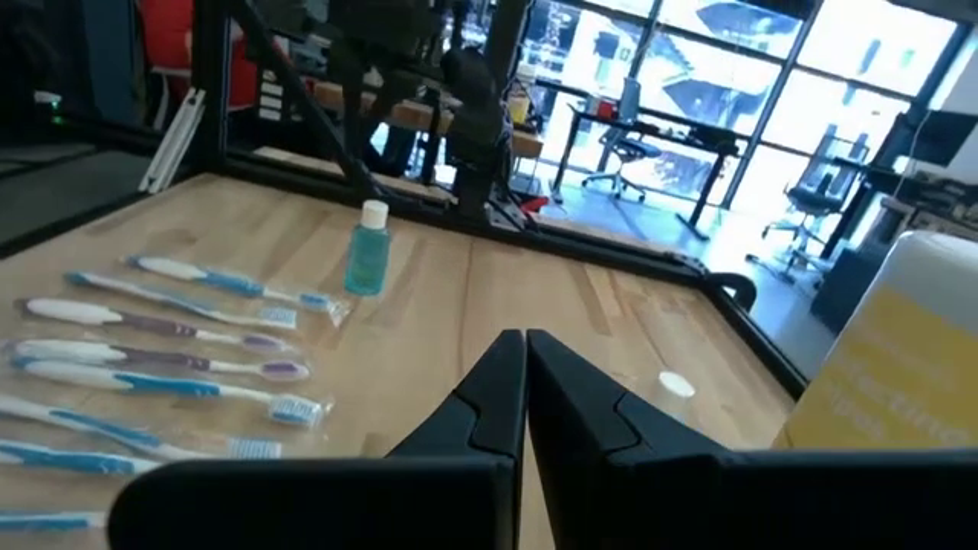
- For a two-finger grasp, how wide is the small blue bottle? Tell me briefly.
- The width across the small blue bottle works out to 0.035 metres.
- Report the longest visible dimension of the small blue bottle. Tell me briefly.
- The longest visible dimension of the small blue bottle is 0.094 metres.
